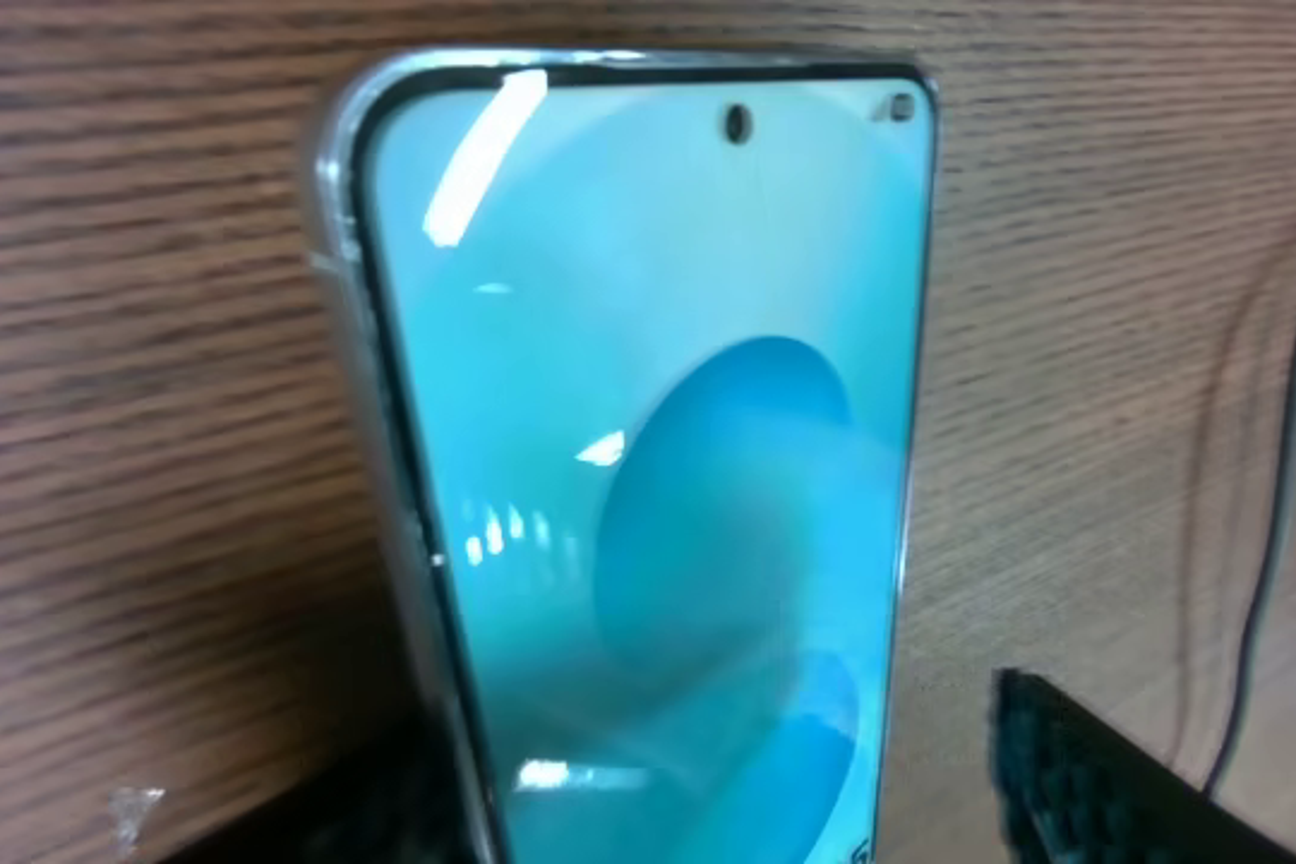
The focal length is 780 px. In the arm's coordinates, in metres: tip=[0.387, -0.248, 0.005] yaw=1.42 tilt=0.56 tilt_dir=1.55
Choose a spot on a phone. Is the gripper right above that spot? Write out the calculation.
Phone: at (625, 224)
Going straight down, the gripper lands at: (739, 693)
Error right in the image ≈ -0.012 m
Error up in the image ≈ 0.059 m
Image right, in the arm's axes = (cos(yaw), sin(yaw)) = (cos(1.42), sin(1.42)) = (0.150, 0.989)
Image up, in the arm's axes = (-sin(yaw), cos(yaw)) = (-0.989, 0.150)
Move = error right × image right + error up × image up = -0.012 × (0.150, 0.989) + 0.059 × (-0.989, 0.150) = (-0.060, -0.003) m
Target = tip + move = (0.387, -0.248) + (-0.060, -0.003) = (0.327, -0.251) m
Length of the move = √((-0.060)² + (-0.003)²) = 0.060 m
Lined up (within 0.02 m)? 0.060 ≥ 0.02, so no
